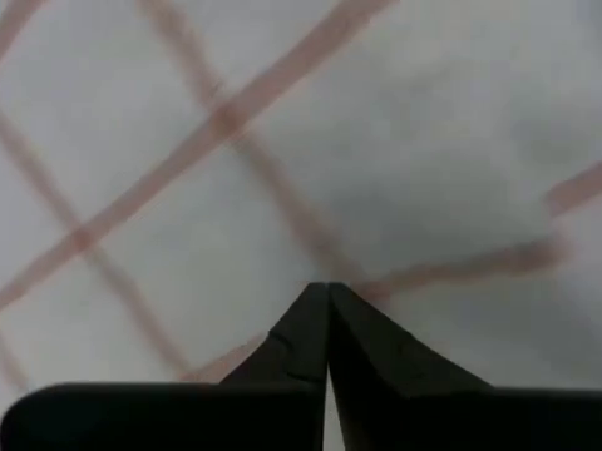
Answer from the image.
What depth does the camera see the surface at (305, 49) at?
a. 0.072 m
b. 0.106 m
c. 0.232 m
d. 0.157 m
b.
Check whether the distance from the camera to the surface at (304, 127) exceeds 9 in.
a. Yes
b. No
b.
